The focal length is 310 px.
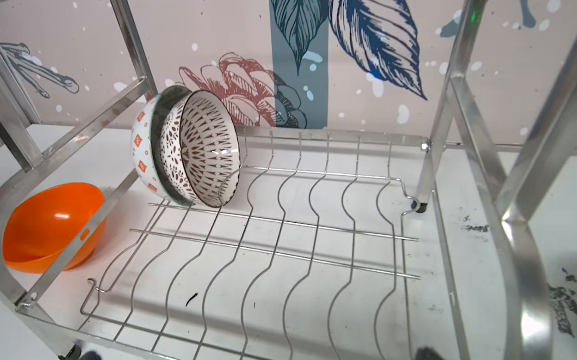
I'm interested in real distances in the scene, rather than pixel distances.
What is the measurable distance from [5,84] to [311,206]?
2.130ft

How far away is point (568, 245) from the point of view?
338mm

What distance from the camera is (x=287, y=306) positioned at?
0.963ft

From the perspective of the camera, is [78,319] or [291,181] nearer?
[78,319]

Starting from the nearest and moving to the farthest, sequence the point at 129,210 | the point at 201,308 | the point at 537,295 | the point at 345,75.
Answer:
1. the point at 537,295
2. the point at 201,308
3. the point at 129,210
4. the point at 345,75

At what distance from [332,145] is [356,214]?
0.14m

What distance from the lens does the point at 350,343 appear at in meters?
0.27

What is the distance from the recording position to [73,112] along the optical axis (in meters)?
0.61

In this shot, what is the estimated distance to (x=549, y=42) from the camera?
1.376 feet

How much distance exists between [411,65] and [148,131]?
0.37 meters

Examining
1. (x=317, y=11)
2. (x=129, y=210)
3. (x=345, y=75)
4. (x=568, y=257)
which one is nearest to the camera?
(x=568, y=257)

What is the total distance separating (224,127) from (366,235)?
198mm

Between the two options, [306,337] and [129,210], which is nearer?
[306,337]

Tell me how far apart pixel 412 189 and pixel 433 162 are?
0.08 m

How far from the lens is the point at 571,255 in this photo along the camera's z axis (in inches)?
12.96

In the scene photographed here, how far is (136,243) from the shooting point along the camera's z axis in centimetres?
35.5

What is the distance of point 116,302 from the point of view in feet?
0.99

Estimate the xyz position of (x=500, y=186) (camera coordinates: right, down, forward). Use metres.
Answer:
(0.114, 0.003, 0.181)

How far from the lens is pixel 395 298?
0.30 metres

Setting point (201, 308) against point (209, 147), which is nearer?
point (201, 308)

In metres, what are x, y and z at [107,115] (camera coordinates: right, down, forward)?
(-0.174, -0.058, 0.284)

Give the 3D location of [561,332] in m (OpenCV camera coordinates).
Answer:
(0.221, 0.117, 0.274)

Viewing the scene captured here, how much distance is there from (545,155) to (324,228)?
0.24 metres
